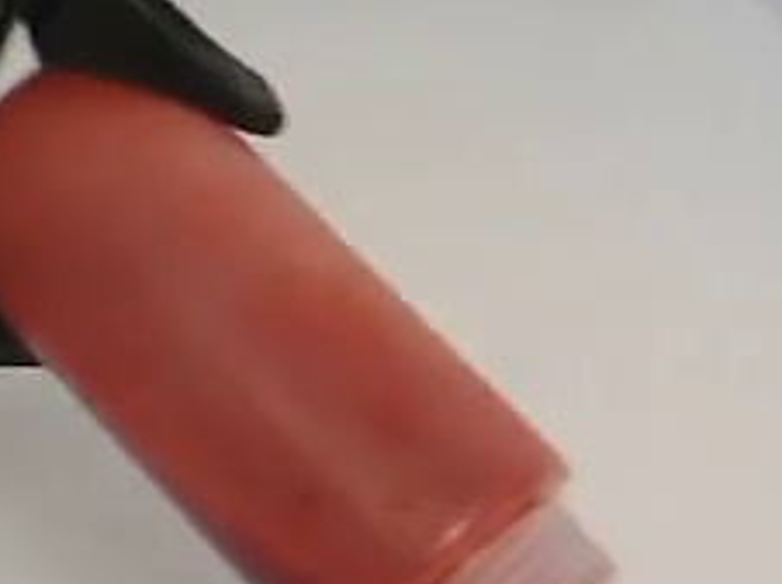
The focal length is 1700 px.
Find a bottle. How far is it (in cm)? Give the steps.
Location: (361, 475)
Edges: (219, 546), (432, 333)
Span in pixels = √((432 - 219)² + (546 - 333)²) = 301 px
True span ≈ 5.7 cm
Depth = focal length × true span / span in pixels = 1700 × 5.7 / 301 = 32.2 cm
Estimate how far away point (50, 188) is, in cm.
33.7
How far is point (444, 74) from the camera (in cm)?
89.7
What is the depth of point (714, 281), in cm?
75.0
